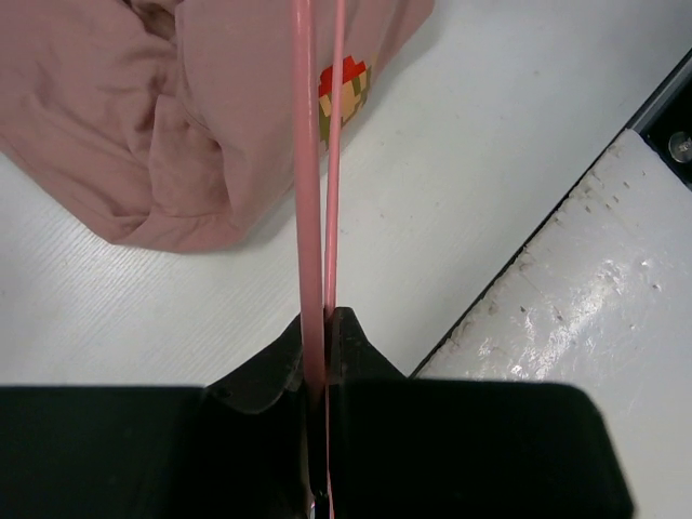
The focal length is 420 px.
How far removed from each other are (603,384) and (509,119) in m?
0.249

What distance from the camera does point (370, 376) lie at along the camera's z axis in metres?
0.084

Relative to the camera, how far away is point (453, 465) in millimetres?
30

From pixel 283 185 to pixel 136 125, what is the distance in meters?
0.118

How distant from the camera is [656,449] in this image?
0.378 meters

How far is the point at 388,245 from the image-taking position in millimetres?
347

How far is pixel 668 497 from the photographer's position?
378mm

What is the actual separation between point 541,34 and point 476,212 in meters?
0.175

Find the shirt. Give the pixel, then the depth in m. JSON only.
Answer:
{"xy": [141, 108], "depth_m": 0.302}

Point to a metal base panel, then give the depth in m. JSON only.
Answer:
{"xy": [606, 270], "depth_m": 0.376}

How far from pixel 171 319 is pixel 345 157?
0.185m

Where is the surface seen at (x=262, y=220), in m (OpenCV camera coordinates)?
(-0.062, -0.036, 0.331)

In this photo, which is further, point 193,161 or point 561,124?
point 561,124

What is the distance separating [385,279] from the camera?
1.133 ft

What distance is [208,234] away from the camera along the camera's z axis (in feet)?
0.980

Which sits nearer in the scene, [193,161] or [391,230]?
[193,161]

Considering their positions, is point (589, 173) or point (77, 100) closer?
point (77, 100)

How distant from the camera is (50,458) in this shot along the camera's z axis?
3.1cm

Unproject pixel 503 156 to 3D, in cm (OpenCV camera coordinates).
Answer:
(14.0, -9.5, 36.5)
